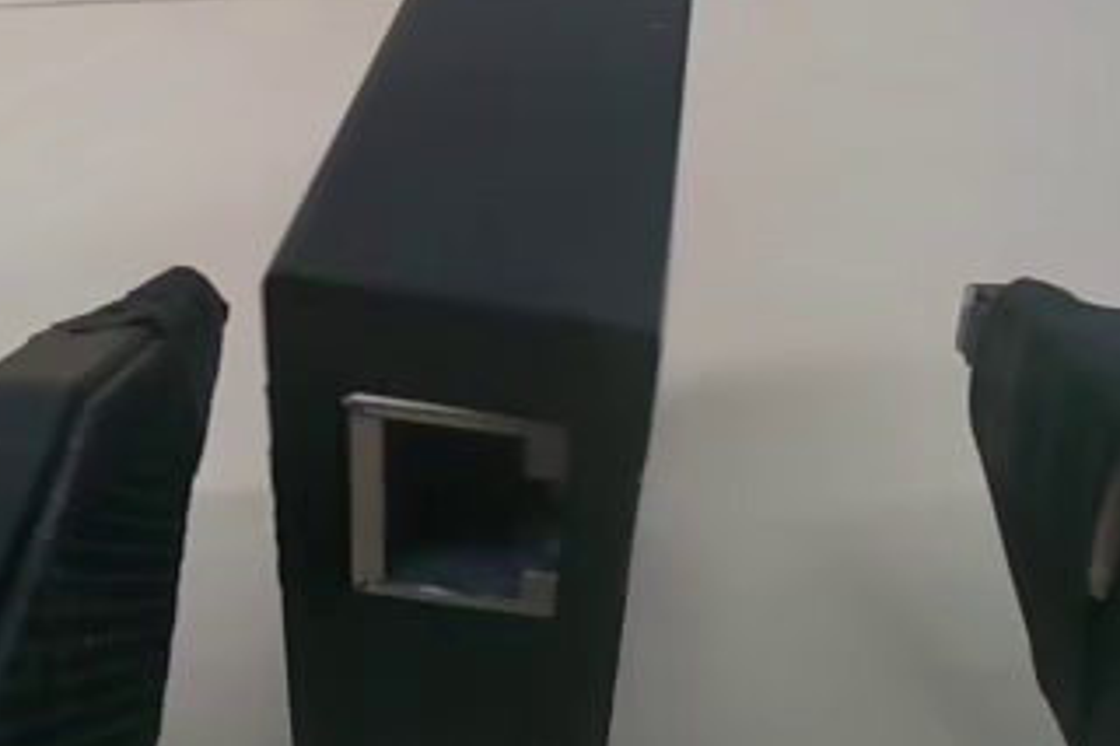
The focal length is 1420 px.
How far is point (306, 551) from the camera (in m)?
0.08
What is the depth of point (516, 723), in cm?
8.6
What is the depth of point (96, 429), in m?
0.08
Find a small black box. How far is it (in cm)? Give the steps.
Pixel: (463, 288)
Edges: (274, 415), (642, 463)
Span in the image = √((642 − 274)² + (463 − 415)²) = 371 px
Real span ≈ 2.0 cm
Distance = focal length × real span ÷ span in the image = 1420 × 2.0 ÷ 371 = 7.7 cm
